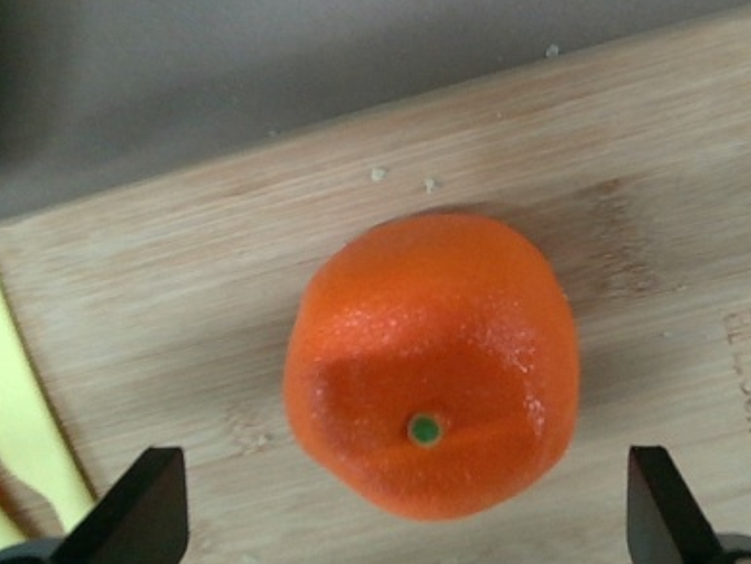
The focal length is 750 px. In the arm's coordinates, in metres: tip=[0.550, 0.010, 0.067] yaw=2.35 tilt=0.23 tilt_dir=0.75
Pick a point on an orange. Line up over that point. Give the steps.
Orange: at (431, 383)
Going straight down, the gripper lands at: (410, 449)
Gap right in the picture ~ 0.006 m
Gap up in the picture ~ 0.016 m
Picture right, in the arm's axes = (cos(yaw), sin(yaw)) = (cos(2.35), sin(2.35)) = (-0.703, 0.711)
Picture up, in the arm's axes = (-sin(yaw), cos(yaw)) = (-0.711, -0.703)
Move = gap right * picture right + gap up * picture up = 0.006 * (-0.703, 0.711) + 0.016 * (-0.711, -0.703) = (-0.016, -0.007) m
Goal = tip + move = (0.550, 0.010) + (-0.016, -0.007) = (0.534, 0.003) m
Distance to move = sqrt((-0.016)**2 + (-0.007)**2) = 0.017 m
Lined up already (within 0.02 m)? 0.017 < 0.02, so yes
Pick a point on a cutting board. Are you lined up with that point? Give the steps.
Cutting board: at (645, 157)
Going straight down, the gripper lands at: (410, 449)
Gap right in the picture ~ 0.063 m
Gap up in the picture ~ 0.050 m
Picture right, in the arm's axes = (cos(yaw), sin(yaw)) = (cos(2.35), sin(2.35)) = (-0.703, 0.711)
Picture up, in the arm's axes = (-sin(yaw), cos(yaw)) = (-0.711, -0.703)
Move = gap right * picture right + gap up * picture up = 0.063 * (-0.703, 0.711) + 0.050 * (-0.711, -0.703) = (-0.080, 0.010) m
Goal = tip + move = (0.550, 0.010) + (-0.080, 0.010) = (0.470, 0.020) m
Distance to move = sqrt((-0.080)**2 + 0.010**2) = 0.081 m
Lined up (within 0.02 m)? 0.081 >= 0.02, so no
